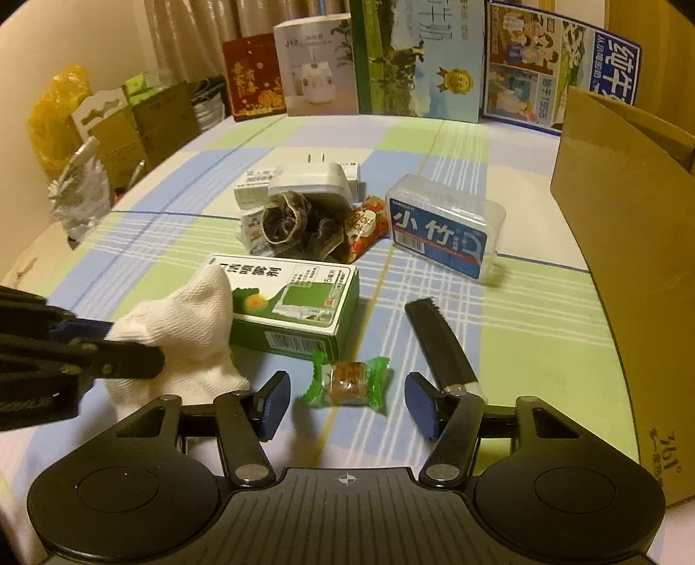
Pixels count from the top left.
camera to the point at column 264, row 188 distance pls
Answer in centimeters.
30.0cm from the camera.
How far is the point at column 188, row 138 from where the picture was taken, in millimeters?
The depth is 1124mm.
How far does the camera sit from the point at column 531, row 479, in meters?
Roughly 0.050m.
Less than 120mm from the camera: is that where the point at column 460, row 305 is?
No.
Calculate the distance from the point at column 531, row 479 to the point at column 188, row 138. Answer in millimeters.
roughly 1462mm
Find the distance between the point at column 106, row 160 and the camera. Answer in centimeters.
I'd estimate 88.1cm.
